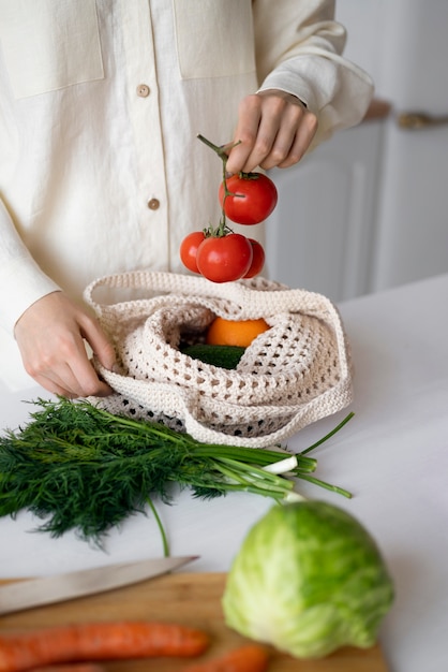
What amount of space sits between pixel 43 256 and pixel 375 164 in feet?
5.90

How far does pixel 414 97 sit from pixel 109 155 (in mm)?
1769

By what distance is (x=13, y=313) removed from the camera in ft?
3.02

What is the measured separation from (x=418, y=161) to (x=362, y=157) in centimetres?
22

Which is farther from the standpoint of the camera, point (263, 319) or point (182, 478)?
point (263, 319)

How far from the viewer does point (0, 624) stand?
2.05 feet

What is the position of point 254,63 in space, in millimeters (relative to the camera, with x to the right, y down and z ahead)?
(48, -431, 1110)

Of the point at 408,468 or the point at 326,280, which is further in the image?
the point at 326,280

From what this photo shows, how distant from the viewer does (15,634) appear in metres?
0.60

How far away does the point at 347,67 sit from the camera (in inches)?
44.7

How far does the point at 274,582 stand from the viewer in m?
0.56

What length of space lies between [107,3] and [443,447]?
2.45ft

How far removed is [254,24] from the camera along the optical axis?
116cm

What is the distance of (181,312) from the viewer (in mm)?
945

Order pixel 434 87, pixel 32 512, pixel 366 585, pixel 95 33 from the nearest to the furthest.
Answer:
pixel 366 585 → pixel 32 512 → pixel 95 33 → pixel 434 87

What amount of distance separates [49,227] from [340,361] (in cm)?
48

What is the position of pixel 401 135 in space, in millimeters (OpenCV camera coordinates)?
(640, -722, 2525)

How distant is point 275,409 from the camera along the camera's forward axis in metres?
0.82

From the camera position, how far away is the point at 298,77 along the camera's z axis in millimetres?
1032

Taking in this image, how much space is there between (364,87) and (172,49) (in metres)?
0.36

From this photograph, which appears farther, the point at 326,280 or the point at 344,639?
the point at 326,280

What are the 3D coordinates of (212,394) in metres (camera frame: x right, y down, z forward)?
(-0.01, 0.07, 0.82)

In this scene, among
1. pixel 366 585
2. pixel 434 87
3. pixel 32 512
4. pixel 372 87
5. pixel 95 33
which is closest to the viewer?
pixel 366 585
